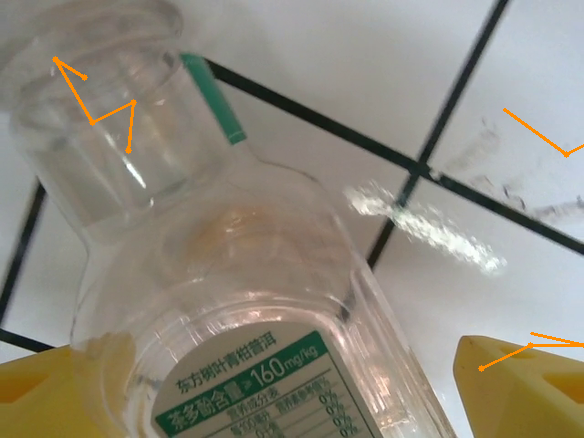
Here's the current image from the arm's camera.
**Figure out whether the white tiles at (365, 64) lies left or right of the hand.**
Pretty sure it's right.

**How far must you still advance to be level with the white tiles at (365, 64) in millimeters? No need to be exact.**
Estimated 44 millimetres.

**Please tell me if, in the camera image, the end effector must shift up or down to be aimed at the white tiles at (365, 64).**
Shift up.

